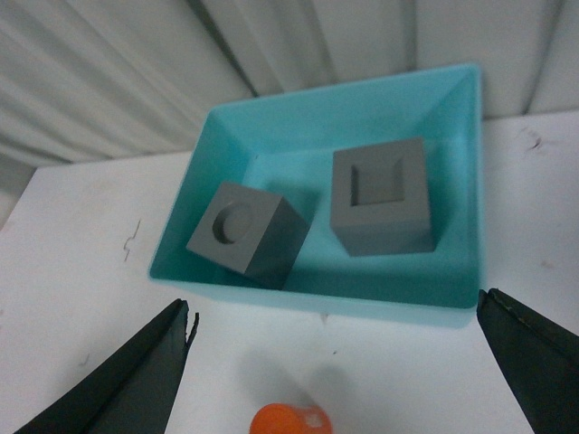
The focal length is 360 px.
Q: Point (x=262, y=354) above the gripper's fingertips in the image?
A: no
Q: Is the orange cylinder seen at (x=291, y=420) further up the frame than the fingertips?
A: no
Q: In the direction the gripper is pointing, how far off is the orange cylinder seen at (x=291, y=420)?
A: 3.5 inches
